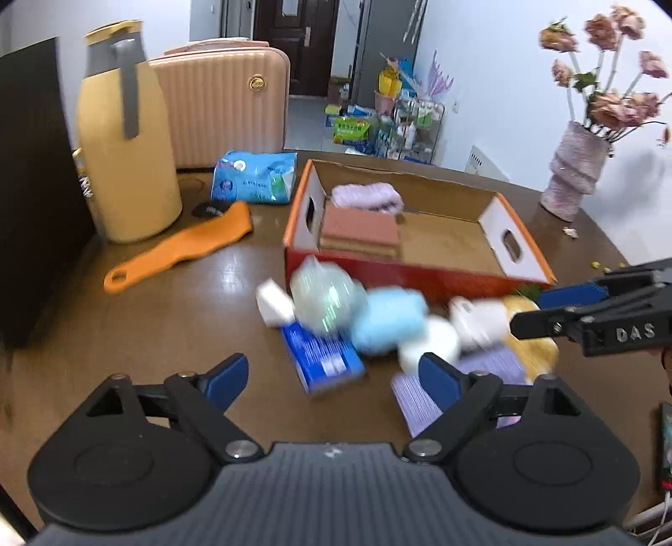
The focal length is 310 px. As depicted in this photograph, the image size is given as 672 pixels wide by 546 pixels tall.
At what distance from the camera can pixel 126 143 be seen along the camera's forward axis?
0.30 metres

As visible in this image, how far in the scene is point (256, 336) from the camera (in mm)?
312

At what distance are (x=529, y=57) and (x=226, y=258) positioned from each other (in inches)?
56.60

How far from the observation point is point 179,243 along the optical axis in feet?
1.30

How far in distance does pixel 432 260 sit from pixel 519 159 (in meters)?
1.05

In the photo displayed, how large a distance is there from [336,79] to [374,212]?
439.3cm

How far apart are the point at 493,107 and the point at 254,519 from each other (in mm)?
1710

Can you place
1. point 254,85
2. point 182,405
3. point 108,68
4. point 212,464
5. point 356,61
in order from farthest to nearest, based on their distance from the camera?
point 356,61
point 254,85
point 108,68
point 182,405
point 212,464

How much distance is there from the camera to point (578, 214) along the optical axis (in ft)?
2.23

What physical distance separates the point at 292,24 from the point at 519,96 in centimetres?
379.7

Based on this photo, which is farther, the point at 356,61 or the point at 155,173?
the point at 356,61

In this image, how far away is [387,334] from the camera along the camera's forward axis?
277 millimetres

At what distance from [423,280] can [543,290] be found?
16.3 cm

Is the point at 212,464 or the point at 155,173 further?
the point at 155,173

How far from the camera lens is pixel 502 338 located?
296 millimetres

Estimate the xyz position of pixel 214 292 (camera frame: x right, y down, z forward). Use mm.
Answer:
(-139, 14, 347)

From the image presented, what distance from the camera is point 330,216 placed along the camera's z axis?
1.379ft

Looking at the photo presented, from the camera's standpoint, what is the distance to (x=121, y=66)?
0.705ft

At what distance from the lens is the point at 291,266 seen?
32.4cm

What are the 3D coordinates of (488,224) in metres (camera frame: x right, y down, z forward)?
(0.265, -0.096, 0.492)

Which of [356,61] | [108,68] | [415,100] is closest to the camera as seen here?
[108,68]

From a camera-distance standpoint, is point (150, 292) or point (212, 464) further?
point (150, 292)

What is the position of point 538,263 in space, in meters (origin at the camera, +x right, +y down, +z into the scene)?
(0.273, -0.023, 0.357)
